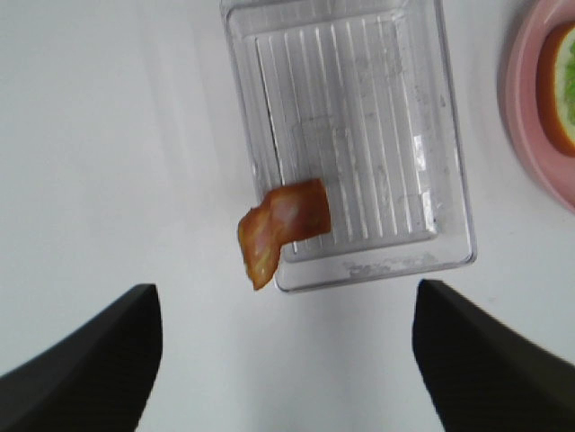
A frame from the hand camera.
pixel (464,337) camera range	92 mm
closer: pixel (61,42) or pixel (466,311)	pixel (466,311)
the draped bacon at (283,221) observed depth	326 mm
